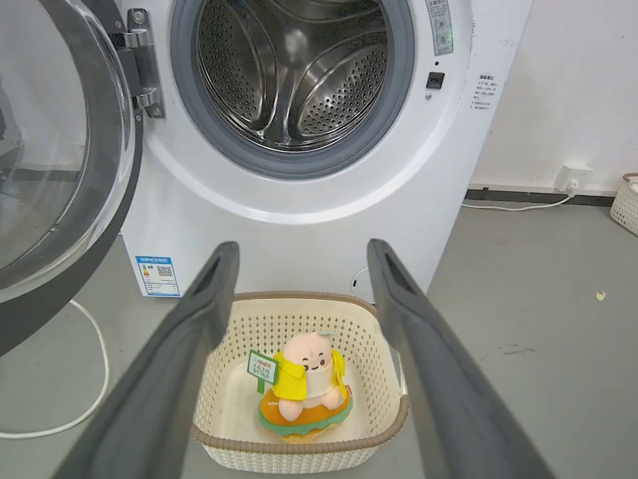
How far back is the point at (64, 373) relative to the point at (58, 293), as seen by the camera (millimetres)? Return JSON.
Answer: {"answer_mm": 193}
Am I right that the point at (637, 17) is closer to the camera than the point at (387, 68), or not? Return JSON.
Answer: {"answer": false}
What is the direct line distance between the point at (58, 293) and the point at (387, 68) (millimetres)? Return JSON.
Answer: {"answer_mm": 517}
Need the farther of the point at (513, 169) and the point at (296, 297) from the camera. Return JSON.
Answer: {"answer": "point at (513, 169)"}
